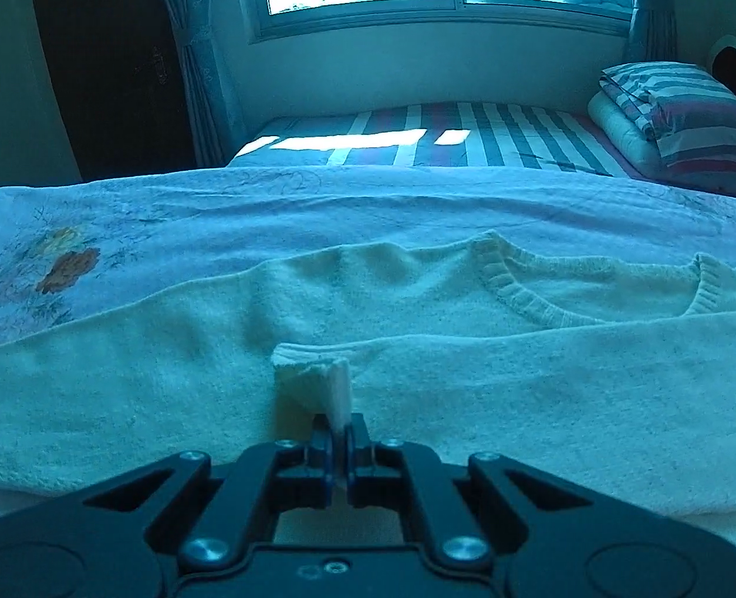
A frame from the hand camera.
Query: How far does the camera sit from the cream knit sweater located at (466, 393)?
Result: 0.174 metres.
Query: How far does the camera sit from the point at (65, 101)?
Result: 1.792 metres.
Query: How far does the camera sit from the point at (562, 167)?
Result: 1.092 metres.
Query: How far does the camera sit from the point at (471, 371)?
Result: 0.182 metres.
